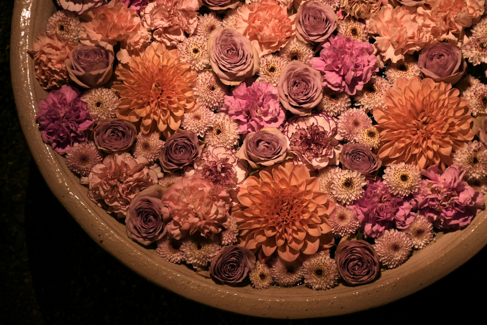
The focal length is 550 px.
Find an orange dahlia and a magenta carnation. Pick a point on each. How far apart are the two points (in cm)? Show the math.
Orange dahlia: pixel (283, 213), depth ≈ 53.1 cm
Magenta carnation: pixel (346, 64), depth ≈ 54.4 cm
Offset across the image ≈ 15.9 cm
Depth offset = 54.4 - 53.1 = 1.3 cm
Total distance = √(offset across the image² + depth offset²) = √(15.9² + 1.3²) = 16.0 cm
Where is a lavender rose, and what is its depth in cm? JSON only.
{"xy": [146, 216], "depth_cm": 54.3}
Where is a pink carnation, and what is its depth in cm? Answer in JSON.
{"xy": [195, 207], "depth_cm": 52.5}
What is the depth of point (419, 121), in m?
0.540
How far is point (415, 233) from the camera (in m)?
0.550
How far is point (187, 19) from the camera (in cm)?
57.2
